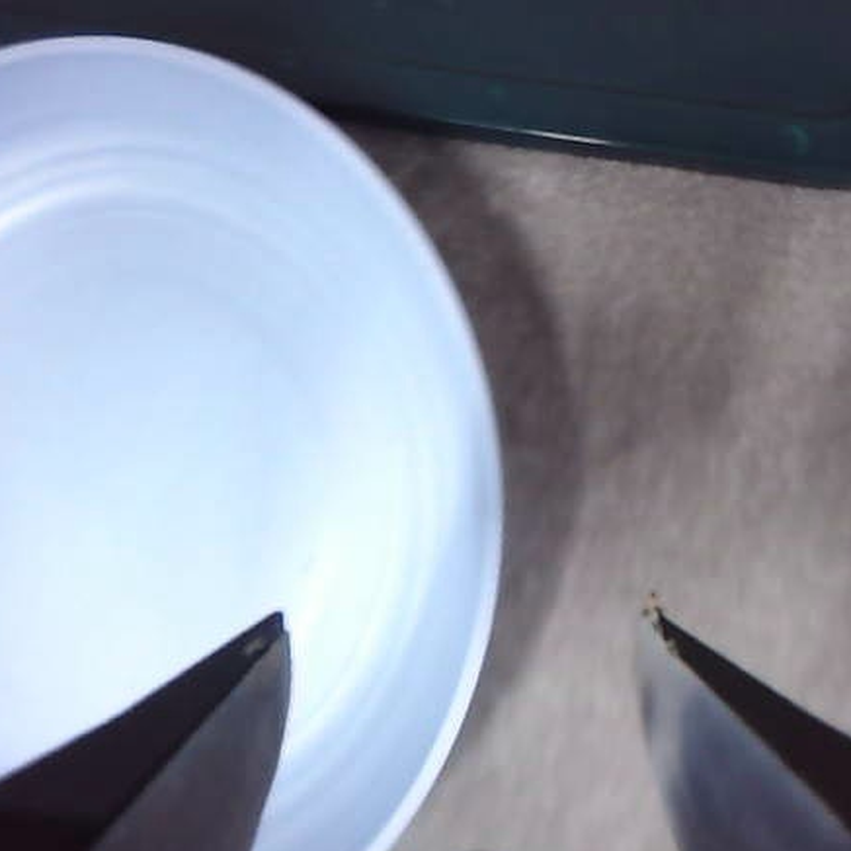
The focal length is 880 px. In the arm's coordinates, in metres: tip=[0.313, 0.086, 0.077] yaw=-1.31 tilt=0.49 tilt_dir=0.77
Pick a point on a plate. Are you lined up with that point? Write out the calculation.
Plate: pixel (161, 389)
Where the gripper would land: (547, 621)
Gap right in the picture ≈ -0.093 m
Gap up in the picture ≈ 0.052 m
Picture right, in the arm's axes = (cos(yaw), sin(yaw)) = (cos(-1.31), sin(-1.31)) = (0.258, -0.966)
Picture up, in the arm's axes = (-sin(yaw), cos(yaw)) = (0.966, 0.258)
Move = gap right · picture right + gap up · picture up = -0.093 · (0.258, -0.966) + 0.052 · (0.966, 0.258) = (0.026, 0.103) m
Target = tip + move = (0.313, 0.086) + (0.026, 0.103) = (0.339, 0.189) m
Length of the move = √(0.026² + 0.103²) = 0.106 m
Lined up (within 0.02 m)? 0.106 ≥ 0.02, so no
